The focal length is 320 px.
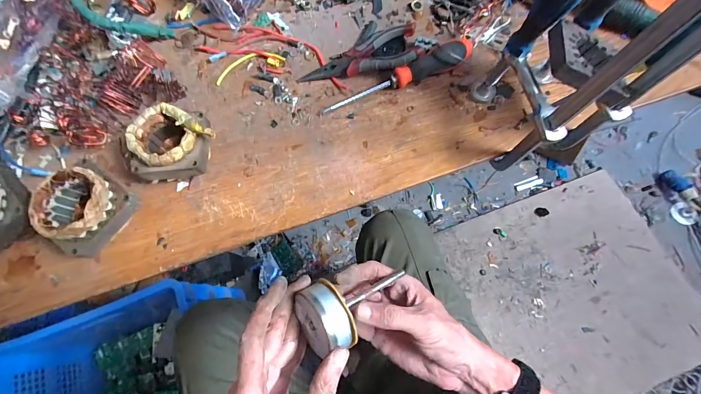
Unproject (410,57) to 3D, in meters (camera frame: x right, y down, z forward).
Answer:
(0.072, -0.169, 0.388)

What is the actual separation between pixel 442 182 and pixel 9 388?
1218 mm

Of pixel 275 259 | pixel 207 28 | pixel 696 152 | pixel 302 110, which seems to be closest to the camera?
pixel 302 110

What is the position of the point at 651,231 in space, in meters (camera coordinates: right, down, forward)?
(0.992, 0.112, 1.058)

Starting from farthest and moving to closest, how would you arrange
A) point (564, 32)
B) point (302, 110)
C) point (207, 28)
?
1. point (207, 28)
2. point (302, 110)
3. point (564, 32)

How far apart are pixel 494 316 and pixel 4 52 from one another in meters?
1.157

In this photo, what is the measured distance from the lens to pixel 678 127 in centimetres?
121.0

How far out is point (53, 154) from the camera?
0.391 m

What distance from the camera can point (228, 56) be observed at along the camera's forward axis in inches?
16.90

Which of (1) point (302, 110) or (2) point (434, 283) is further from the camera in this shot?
(2) point (434, 283)

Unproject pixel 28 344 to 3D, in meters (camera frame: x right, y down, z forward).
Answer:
(-0.717, 0.329, 0.714)

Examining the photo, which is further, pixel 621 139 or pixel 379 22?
pixel 621 139

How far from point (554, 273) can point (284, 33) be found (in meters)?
1.028

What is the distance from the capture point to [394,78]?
0.392 metres

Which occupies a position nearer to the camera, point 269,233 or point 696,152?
point 269,233

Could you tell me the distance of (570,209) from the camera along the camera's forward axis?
107.9 centimetres

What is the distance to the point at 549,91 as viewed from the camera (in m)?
0.402

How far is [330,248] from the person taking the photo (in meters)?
1.072

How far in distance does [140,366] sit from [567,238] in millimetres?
1334

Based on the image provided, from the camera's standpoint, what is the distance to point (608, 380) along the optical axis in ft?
2.928

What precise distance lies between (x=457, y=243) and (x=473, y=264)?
8.2cm

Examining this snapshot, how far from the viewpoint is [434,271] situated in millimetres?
502

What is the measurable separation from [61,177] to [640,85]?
1.863 ft
